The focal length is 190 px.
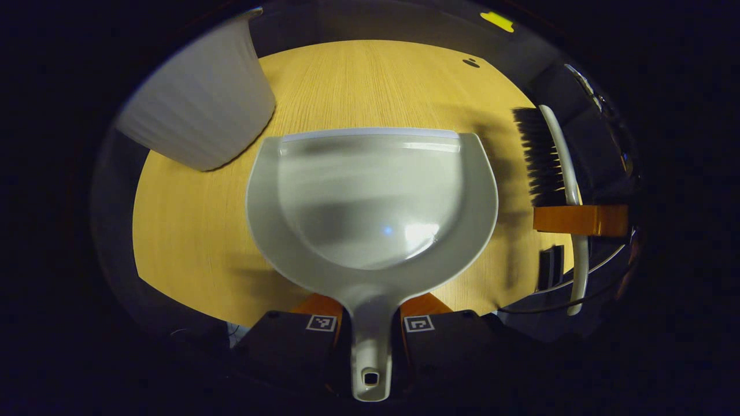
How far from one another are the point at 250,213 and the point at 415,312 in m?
0.142

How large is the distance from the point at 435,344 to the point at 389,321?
0.044 meters

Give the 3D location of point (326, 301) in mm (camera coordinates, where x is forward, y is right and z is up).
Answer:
(104, -28, -66)

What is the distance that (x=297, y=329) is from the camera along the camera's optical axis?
6.5 cm

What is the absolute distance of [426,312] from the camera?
8.8cm

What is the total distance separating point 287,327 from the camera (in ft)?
0.213

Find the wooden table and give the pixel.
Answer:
(191, 231)

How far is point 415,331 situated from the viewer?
0.066 m

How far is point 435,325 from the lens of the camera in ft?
0.225

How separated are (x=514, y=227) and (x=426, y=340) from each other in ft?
0.688

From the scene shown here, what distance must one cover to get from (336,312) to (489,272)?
0.584 feet

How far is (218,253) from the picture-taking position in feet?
0.532

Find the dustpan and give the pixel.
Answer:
[370, 203]

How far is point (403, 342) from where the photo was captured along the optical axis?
0.199 ft

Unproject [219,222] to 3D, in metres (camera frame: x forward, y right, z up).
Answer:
(0.170, -0.183, -0.016)

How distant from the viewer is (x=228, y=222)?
0.171 m
